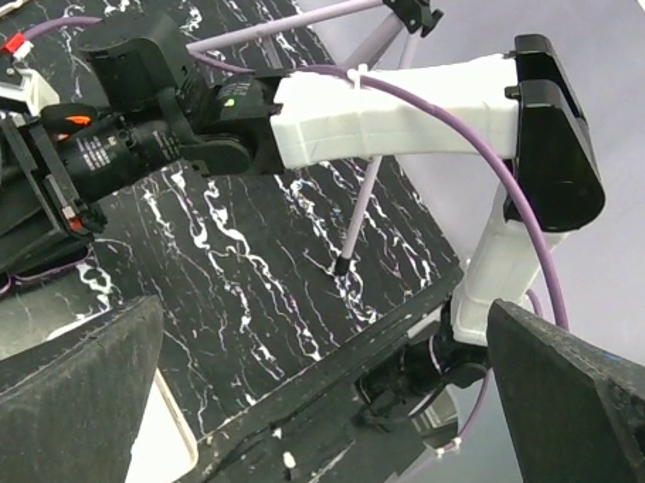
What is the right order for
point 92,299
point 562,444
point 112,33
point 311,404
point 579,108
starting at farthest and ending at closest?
point 311,404, point 92,299, point 579,108, point 112,33, point 562,444

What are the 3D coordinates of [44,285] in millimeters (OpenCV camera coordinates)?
(-241, 38, 483)

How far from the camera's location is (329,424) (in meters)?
0.604

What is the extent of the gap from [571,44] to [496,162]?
46.5cm

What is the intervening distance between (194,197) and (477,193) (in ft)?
1.541

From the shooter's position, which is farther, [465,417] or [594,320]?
[594,320]

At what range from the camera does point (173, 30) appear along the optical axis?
0.412 meters

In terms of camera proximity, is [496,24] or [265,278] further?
[496,24]

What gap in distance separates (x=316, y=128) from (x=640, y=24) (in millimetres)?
520

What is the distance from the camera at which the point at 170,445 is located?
1.576 feet

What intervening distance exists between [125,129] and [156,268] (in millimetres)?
175

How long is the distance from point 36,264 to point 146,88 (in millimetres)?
185

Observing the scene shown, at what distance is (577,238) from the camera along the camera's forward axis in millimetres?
812

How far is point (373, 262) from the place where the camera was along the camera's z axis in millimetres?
774

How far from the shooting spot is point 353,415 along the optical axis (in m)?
0.628

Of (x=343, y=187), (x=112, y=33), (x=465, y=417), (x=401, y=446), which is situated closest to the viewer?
(x=112, y=33)

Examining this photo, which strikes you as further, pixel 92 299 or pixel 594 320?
pixel 594 320

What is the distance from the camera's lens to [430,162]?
92.1 cm

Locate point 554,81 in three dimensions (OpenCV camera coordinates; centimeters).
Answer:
(17.1, -11.8, 40.4)

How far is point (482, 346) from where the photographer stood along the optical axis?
0.596 metres

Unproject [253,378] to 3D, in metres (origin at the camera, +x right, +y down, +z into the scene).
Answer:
(-0.071, 0.141, 0.568)

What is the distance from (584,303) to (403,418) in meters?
0.372

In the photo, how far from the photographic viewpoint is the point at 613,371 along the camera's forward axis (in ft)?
0.310
